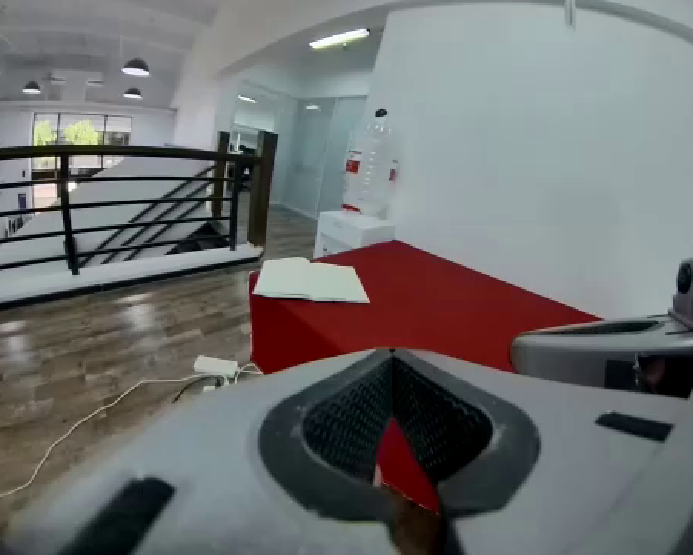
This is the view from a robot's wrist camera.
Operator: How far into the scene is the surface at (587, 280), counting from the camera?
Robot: About 0.637 metres
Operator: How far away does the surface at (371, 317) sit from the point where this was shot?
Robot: About 0.564 metres
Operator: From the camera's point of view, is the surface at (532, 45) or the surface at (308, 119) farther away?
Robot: The surface at (308, 119)
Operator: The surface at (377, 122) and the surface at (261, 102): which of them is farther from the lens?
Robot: The surface at (261, 102)
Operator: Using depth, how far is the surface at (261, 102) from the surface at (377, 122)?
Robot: About 4.520 metres
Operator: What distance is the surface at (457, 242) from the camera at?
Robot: About 0.988 metres
